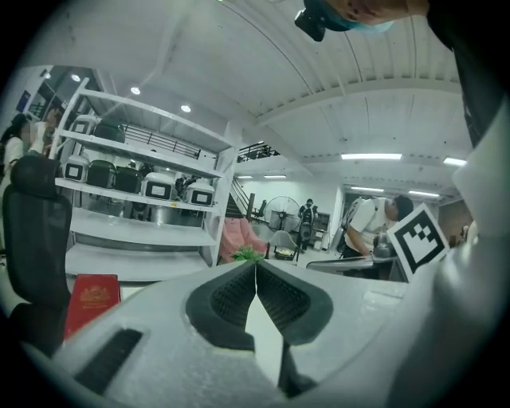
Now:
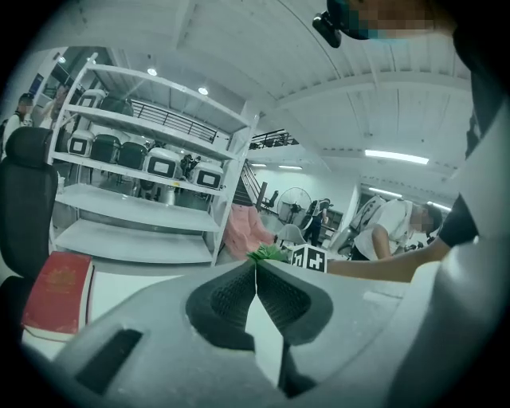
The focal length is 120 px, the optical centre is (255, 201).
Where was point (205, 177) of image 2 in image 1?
[199, 196]
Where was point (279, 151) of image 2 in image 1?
[263, 162]
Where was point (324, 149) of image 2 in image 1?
[305, 157]
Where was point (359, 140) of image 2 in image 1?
[336, 145]
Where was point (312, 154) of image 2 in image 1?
[294, 162]
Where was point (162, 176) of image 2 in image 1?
[159, 198]
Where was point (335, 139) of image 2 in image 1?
[314, 147]
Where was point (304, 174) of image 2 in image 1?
[288, 182]
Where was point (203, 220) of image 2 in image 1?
[198, 236]
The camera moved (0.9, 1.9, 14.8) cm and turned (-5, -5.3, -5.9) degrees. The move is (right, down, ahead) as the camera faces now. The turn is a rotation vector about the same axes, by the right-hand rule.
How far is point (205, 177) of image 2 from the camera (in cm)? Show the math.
In image 1: (199, 196)
Lens distortion: small
Without the rotation = (199, 196) rotated by (5, 5.3, 5.9) degrees = (213, 181)
Disparity in x = 213 - 205 = 8 px, too small to triangulate
Depth by eye ≈ 115.6 cm
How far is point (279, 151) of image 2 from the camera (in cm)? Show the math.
In image 1: (263, 162)
Lens distortion: small
Without the rotation = (263, 162) rotated by (5, 5.3, 5.9) degrees = (279, 151)
Disparity in x = 279 - 279 = 0 px, too small to triangulate
Depth by eye ≈ 452.3 cm
